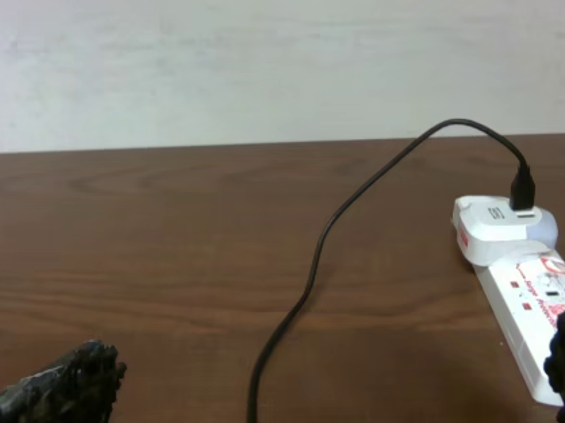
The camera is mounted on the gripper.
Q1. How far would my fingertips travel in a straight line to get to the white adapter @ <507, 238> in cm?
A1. 26.9 centimetres

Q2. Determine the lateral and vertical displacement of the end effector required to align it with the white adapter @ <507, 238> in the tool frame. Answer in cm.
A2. right: 14.0 centimetres / down: 8.4 centimetres

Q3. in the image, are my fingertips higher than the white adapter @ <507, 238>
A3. no

